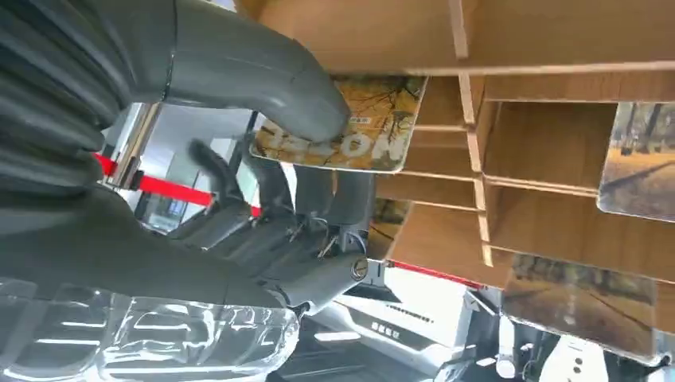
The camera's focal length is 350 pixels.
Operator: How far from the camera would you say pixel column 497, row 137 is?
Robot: Depth: 15.2 cm.
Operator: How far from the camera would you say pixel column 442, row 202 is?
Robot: Depth: 18.0 cm.
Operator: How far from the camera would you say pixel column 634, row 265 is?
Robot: Depth: 15.2 cm.
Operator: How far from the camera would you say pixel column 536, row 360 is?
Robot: Depth: 182.8 cm.
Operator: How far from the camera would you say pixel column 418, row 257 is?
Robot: Depth: 22.9 cm.
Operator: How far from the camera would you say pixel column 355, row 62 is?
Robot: Depth: 13.6 cm.
